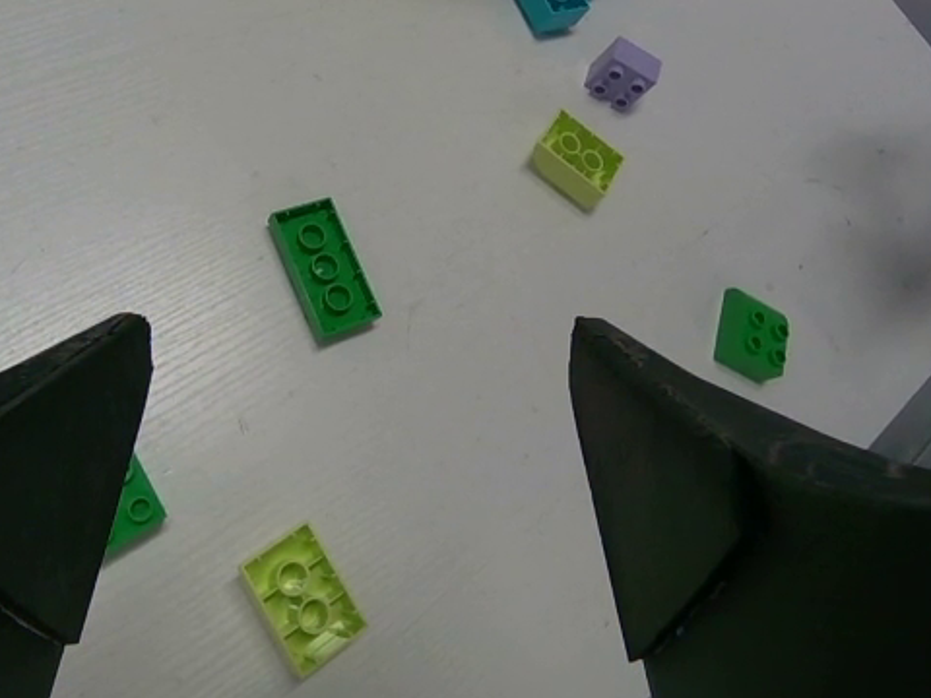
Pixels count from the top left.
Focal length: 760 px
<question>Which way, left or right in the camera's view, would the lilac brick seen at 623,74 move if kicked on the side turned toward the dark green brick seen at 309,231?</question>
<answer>right</answer>
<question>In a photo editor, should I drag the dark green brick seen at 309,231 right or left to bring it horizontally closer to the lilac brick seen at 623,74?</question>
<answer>right</answer>
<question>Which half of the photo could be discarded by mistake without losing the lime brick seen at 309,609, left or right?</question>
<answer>right</answer>
